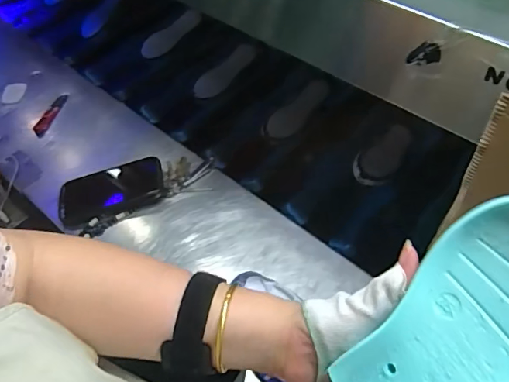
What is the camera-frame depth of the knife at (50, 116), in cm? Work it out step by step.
Edges: (68, 94), (35, 135)
Physical span across the line of sight ≈ 10.2 cm
Span in the image = sqrt((68 - 35)^2 + (135 - 94)^2) = 53 px
Focal length ≈ 440 px
Depth = focal length * physical span / span in the image = 440 * 10.2 / 53 = 84.7 cm
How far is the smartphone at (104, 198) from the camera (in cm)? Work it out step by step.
Edges: (58, 211), (163, 175)
Physical span across the line of sight ≈ 18.1 cm
Span in the image = sqrt((163 - 58)^2 + (211 - 175)^2) = 111 px
Depth = focal length * physical span / span in the image = 440 * 18.1 / 111 = 71.7 cm
